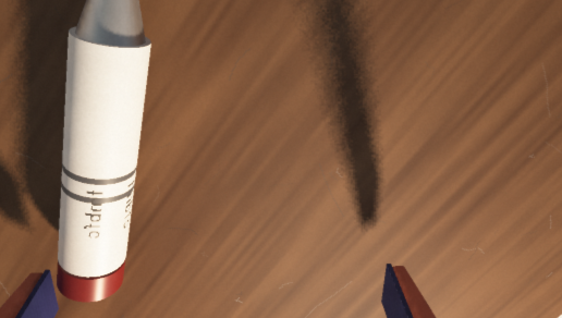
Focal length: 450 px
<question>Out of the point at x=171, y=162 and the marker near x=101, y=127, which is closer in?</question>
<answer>marker near x=101, y=127</answer>
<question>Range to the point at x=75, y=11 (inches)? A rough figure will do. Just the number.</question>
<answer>4</answer>
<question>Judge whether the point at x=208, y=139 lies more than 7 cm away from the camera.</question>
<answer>Yes.</answer>
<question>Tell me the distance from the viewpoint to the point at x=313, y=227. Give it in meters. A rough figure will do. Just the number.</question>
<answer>0.14</answer>
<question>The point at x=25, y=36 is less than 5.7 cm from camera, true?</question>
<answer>No.</answer>
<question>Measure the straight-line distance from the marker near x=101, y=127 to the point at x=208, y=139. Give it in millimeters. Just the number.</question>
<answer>31</answer>
